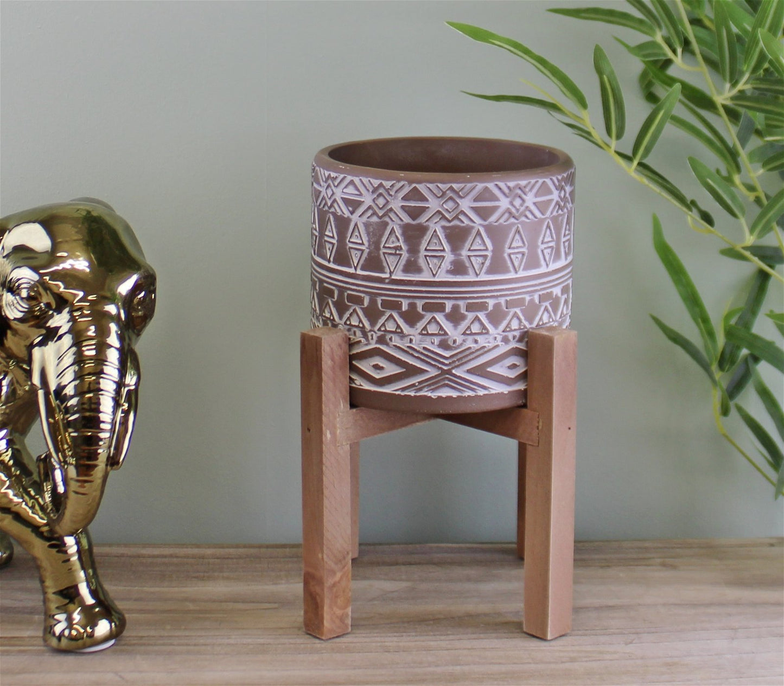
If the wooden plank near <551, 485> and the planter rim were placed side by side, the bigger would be the wooden plank.
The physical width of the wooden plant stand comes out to 13.6 cm.
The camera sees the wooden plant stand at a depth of 72.3 cm.
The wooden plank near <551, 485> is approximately 2.4 cm in width.
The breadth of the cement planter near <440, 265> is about 13.3 cm.
